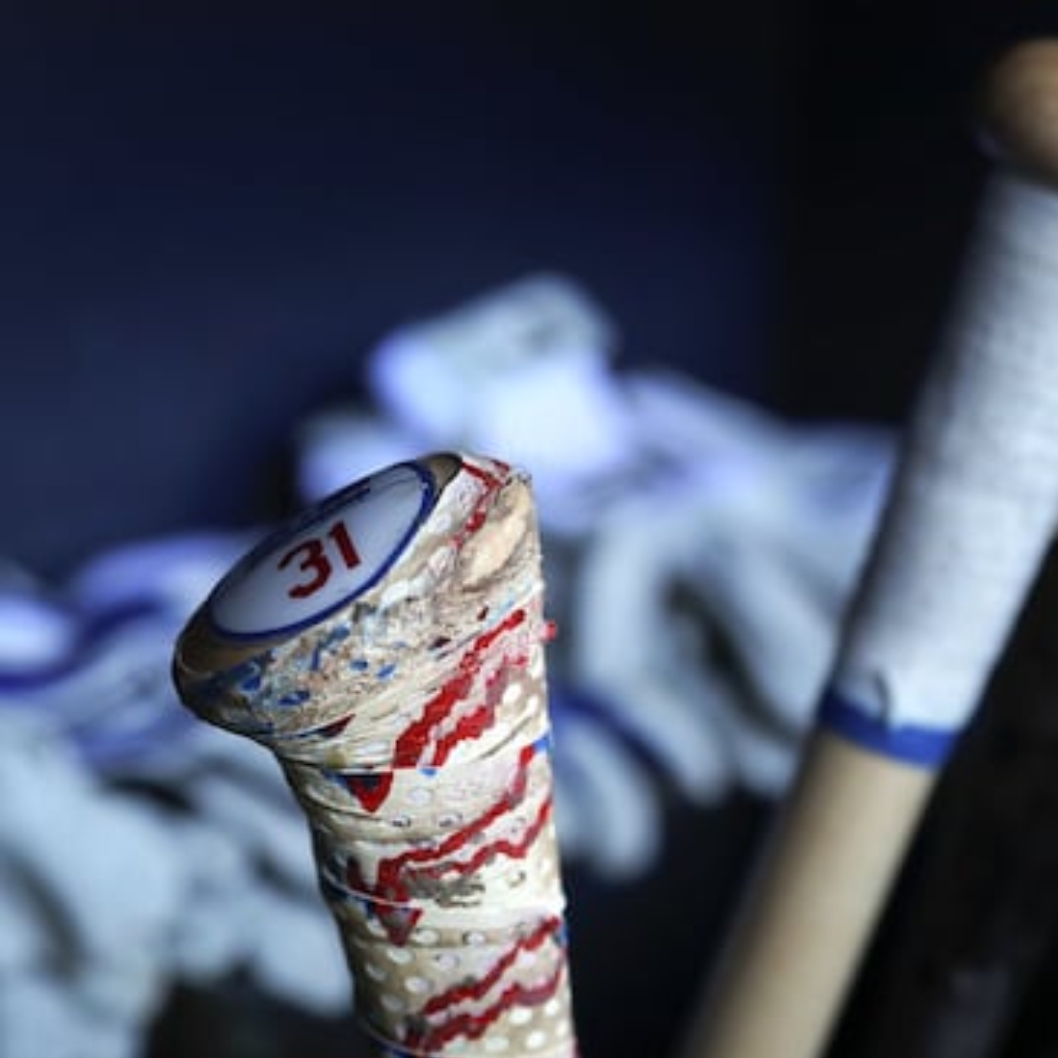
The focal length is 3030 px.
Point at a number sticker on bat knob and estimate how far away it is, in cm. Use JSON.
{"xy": [322, 556], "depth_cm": 46.8}
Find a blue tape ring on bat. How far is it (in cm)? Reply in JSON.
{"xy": [886, 735], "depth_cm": 59.3}
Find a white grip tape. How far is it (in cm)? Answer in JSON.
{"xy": [1001, 446], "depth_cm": 56.9}
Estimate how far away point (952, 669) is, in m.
0.591
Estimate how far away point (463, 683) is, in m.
0.476
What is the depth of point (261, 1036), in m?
0.854
